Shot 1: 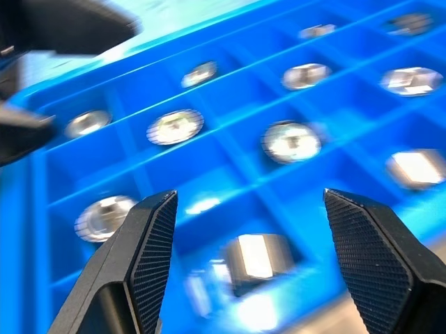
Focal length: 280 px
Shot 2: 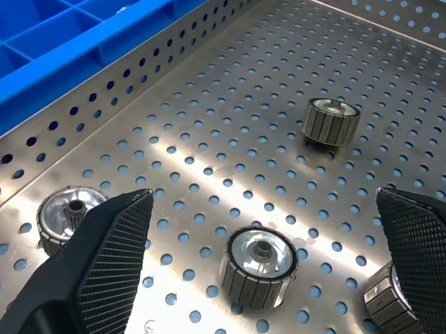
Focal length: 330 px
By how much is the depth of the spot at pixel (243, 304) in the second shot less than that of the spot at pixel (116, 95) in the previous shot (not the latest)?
56 mm

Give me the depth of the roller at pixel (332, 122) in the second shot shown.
234 mm

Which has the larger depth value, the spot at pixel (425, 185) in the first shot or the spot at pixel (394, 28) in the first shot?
the spot at pixel (394, 28) in the first shot

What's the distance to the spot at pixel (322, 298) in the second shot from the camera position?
187 mm

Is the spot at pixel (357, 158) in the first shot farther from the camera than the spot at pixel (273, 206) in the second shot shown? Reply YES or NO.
NO

